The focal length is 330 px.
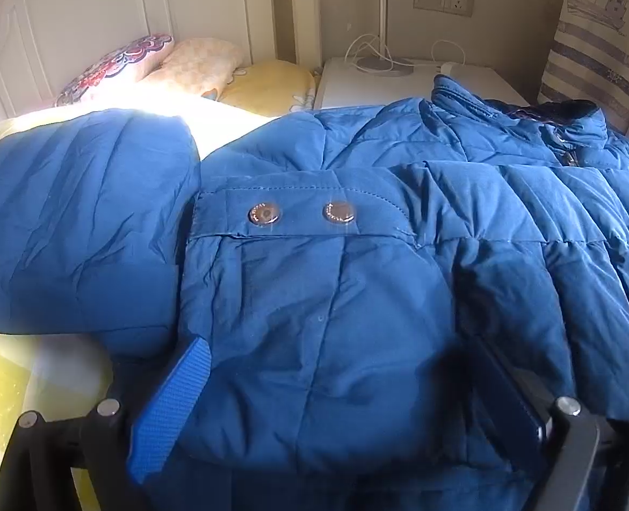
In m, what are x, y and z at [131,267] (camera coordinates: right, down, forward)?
(-0.078, 0.006, 0.126)

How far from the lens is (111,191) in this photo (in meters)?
0.140

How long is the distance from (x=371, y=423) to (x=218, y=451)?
50 mm

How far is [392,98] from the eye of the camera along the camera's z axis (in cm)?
61.7

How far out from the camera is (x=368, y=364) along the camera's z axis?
3.97 inches

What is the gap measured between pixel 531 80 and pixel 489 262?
1062mm

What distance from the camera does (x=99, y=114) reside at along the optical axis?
17.5cm

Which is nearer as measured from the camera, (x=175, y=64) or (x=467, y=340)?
(x=467, y=340)

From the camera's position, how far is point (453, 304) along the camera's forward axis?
11.5cm

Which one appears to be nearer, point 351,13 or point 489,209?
point 489,209

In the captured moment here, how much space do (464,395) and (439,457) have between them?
0.076 ft

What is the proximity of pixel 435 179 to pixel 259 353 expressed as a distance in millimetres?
112

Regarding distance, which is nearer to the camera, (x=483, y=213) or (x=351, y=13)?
(x=483, y=213)

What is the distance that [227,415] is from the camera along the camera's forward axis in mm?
95

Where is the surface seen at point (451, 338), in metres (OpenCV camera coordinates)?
(0.048, 0.030, 0.107)

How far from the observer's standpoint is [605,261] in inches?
4.42

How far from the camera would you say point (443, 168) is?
15.4 cm

